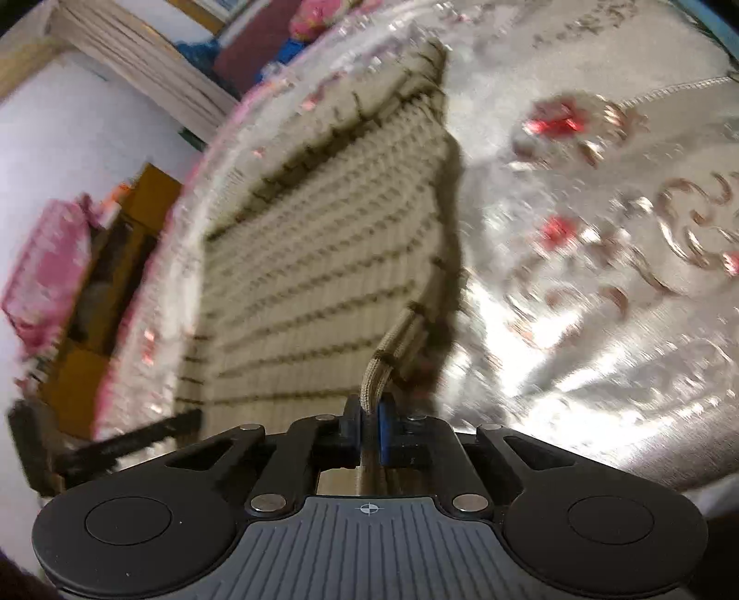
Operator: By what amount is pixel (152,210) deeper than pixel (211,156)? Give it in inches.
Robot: 12.7 inches
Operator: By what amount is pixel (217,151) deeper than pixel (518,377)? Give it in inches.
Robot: 35.0 inches
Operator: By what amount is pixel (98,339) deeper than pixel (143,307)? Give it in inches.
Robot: 13.4 inches
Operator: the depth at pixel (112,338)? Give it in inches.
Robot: 45.3 inches
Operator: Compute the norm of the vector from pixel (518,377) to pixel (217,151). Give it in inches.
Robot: 49.0 inches
